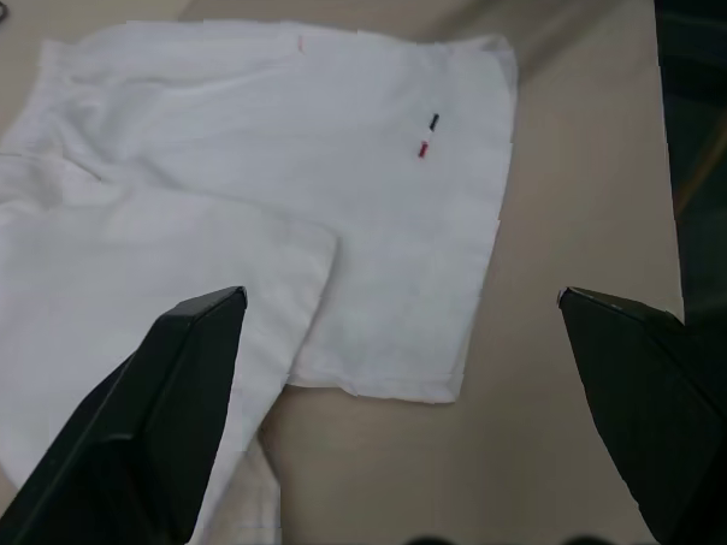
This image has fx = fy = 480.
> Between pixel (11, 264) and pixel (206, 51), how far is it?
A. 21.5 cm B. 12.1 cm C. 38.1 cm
A.
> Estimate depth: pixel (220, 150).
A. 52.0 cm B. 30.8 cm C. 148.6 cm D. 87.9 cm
B.
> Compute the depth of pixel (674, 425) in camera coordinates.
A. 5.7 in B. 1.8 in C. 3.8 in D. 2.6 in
D.
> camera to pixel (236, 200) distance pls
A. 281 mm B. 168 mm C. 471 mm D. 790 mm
A.
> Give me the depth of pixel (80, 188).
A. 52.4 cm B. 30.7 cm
B.
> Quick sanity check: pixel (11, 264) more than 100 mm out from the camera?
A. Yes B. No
A.
